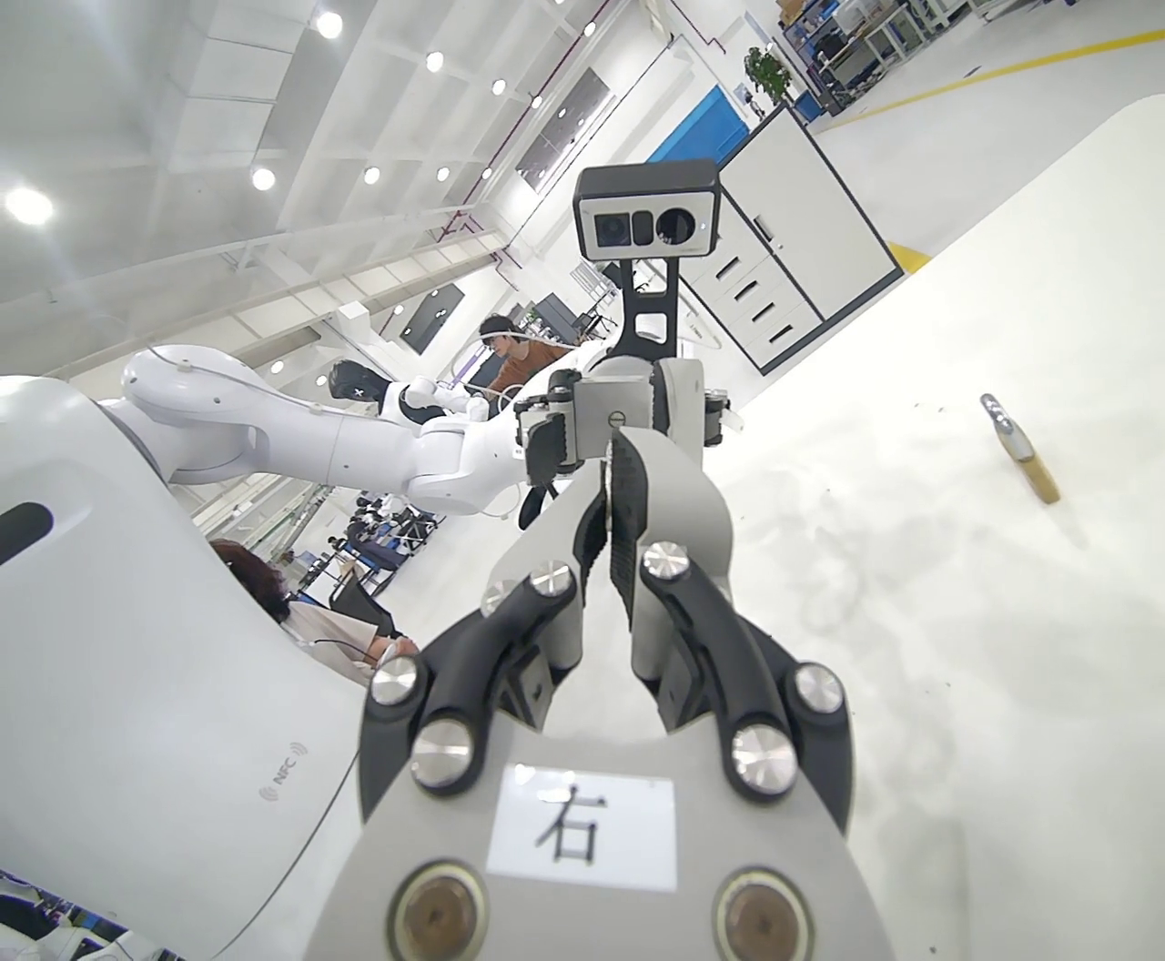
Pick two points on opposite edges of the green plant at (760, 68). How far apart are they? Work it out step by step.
True size ≈ 60.2 cm
Edges: (746, 56), (785, 90)
Apparent size = sqrt((785 - 746)^2 + (90 - 56)^2) = 52 px
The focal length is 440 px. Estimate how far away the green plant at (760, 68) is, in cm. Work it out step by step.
Depth = focal length * true size / apparent size = 440 * 60.2 / 52 = 509.4 cm
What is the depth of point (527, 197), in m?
6.005
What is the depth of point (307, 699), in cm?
32.9
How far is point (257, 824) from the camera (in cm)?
26.0
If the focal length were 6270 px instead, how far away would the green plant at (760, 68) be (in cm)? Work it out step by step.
Depth = focal length * true size / apparent size = 6270 * 60.2 / 52 = 7258.7 cm
